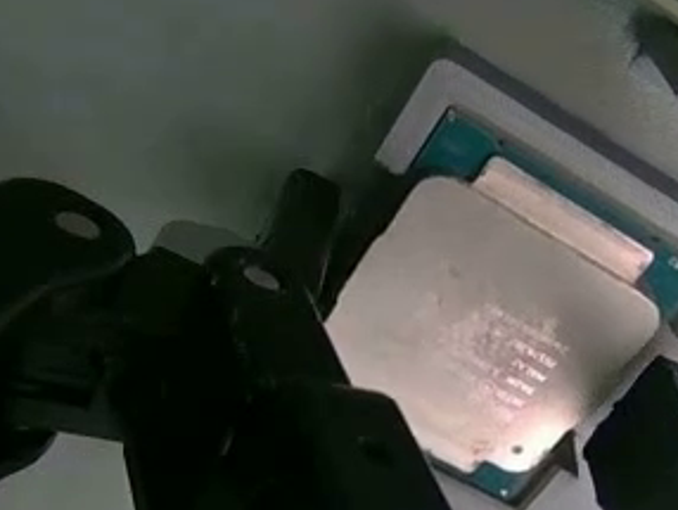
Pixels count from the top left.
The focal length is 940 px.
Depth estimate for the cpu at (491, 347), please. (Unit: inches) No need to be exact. 6
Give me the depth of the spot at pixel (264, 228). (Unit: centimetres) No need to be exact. 15
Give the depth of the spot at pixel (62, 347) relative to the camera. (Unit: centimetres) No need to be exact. 11
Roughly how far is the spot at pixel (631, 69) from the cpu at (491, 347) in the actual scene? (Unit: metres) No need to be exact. 0.05
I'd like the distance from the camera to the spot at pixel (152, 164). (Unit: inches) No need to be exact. 6
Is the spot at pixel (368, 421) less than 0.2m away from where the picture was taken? Yes
